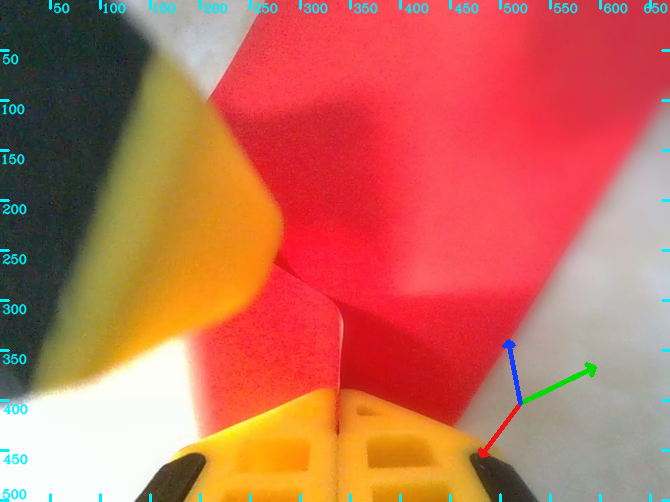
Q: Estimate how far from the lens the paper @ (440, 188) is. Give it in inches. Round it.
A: roughly 4 in
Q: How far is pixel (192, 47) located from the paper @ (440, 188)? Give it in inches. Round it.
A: roughly 3 in
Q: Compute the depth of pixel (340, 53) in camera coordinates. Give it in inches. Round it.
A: roughly 4 in
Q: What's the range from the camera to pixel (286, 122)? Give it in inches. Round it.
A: roughly 4 in
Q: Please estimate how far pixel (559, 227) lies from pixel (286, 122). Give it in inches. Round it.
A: roughly 3 in
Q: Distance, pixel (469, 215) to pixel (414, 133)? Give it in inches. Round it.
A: roughly 1 in
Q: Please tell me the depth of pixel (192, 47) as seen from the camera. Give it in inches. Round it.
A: roughly 5 in
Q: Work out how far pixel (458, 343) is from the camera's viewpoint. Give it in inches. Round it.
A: roughly 3 in
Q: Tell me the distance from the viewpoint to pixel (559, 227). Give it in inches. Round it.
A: roughly 3 in
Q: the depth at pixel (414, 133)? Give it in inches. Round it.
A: roughly 4 in
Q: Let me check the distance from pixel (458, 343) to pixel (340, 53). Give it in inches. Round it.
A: roughly 3 in
